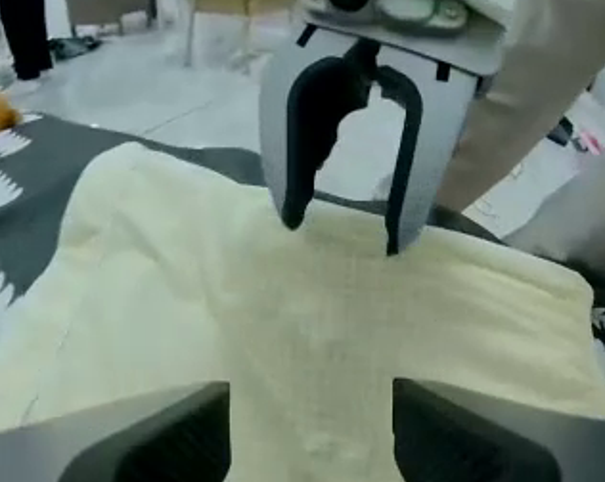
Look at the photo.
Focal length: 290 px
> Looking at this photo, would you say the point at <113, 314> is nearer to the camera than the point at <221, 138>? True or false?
True
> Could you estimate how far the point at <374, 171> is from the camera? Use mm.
1102 millimetres
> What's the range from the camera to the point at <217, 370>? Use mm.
149 millimetres
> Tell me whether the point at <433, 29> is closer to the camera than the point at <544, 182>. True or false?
True
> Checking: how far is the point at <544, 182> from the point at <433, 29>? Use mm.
1799 millimetres
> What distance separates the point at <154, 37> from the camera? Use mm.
2143 millimetres
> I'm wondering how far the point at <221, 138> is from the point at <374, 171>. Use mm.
628 millimetres
